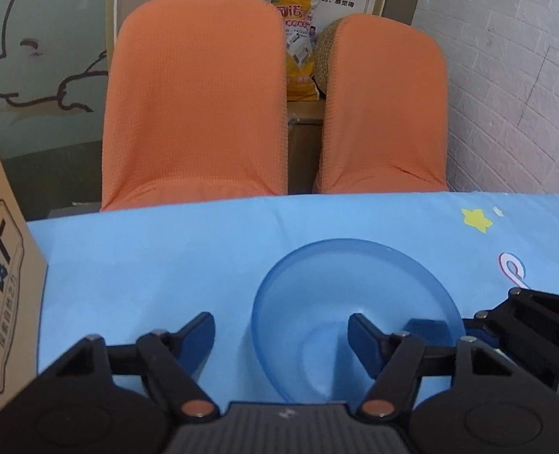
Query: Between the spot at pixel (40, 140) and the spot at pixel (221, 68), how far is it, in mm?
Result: around 970 millimetres
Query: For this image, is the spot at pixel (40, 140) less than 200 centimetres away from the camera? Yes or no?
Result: yes
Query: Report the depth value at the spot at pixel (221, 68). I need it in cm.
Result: around 51 centimetres
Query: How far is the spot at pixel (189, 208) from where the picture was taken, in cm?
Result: around 22 centimetres
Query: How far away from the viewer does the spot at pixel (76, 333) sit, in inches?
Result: around 5 inches
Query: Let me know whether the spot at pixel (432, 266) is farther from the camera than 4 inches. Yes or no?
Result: yes
